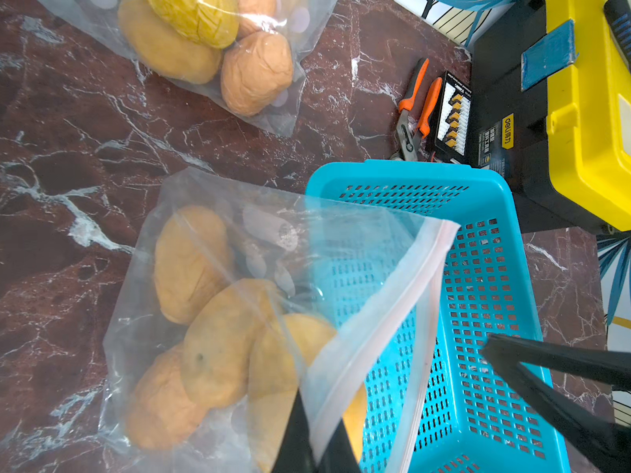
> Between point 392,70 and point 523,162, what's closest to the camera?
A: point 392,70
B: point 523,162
B: point 523,162
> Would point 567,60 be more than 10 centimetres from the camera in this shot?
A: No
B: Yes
B: Yes
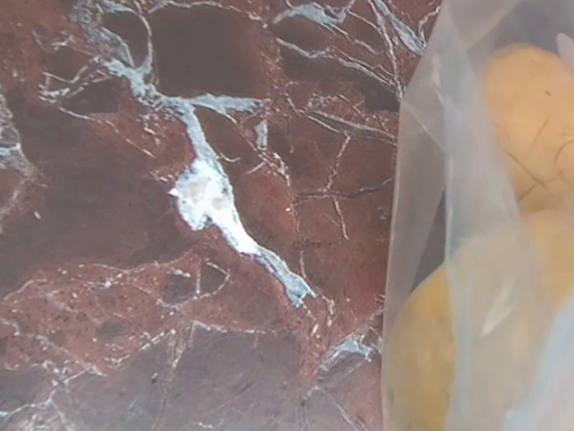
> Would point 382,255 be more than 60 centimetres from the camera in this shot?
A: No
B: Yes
A: No
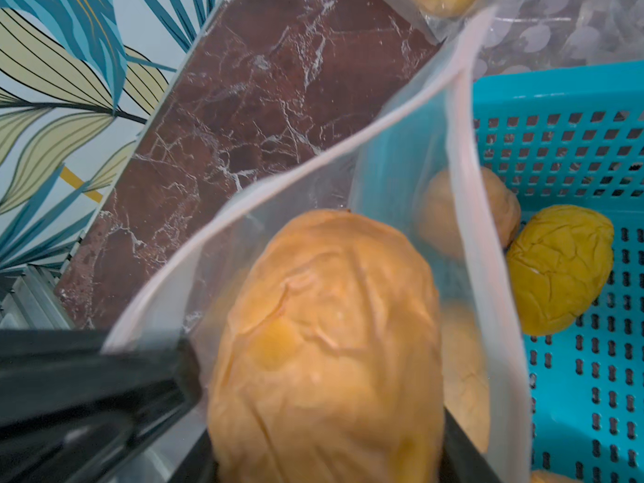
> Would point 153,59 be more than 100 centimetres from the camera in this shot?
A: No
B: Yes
A: No
